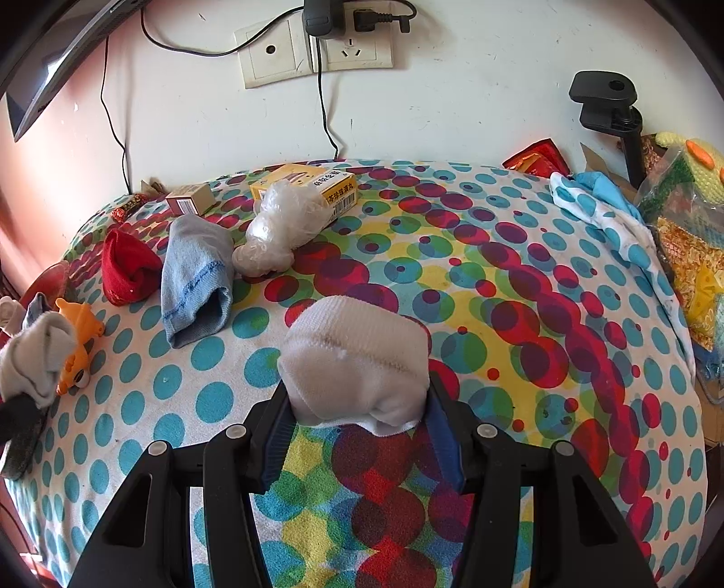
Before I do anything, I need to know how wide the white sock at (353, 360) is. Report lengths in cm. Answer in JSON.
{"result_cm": 5}
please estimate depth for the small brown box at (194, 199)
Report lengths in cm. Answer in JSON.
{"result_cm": 24}
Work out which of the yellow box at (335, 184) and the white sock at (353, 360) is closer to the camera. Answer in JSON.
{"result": "white sock"}
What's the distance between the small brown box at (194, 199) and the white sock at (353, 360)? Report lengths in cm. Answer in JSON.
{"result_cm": 27}
